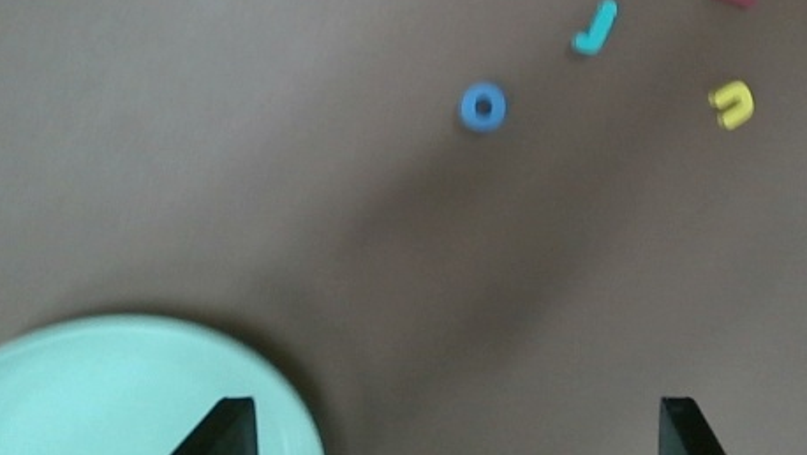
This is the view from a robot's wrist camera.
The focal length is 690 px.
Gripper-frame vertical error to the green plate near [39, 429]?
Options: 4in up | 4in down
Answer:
4in down
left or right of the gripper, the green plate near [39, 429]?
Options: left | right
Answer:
left
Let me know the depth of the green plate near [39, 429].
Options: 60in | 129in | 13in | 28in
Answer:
13in
